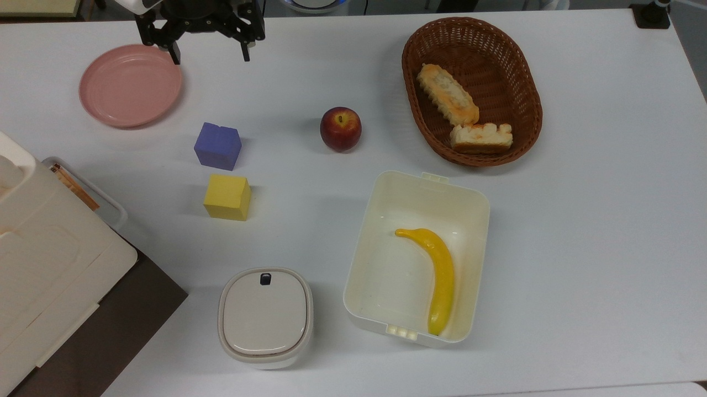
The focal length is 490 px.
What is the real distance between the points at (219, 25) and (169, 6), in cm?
6.8
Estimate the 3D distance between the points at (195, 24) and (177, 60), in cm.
8.1
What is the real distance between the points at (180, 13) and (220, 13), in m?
0.055
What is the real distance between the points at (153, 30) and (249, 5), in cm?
13.6
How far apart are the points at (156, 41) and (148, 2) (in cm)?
15.4
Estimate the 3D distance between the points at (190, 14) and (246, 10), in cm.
6.9
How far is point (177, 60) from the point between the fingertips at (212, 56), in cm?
4.6
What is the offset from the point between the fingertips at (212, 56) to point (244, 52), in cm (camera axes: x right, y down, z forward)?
4.8, -0.1, -1.9
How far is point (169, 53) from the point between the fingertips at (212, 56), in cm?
5.6
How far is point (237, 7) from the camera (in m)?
0.590
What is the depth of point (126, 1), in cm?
46.8
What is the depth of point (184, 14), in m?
0.548
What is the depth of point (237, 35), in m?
0.624
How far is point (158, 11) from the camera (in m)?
0.583
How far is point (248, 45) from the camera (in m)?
0.653
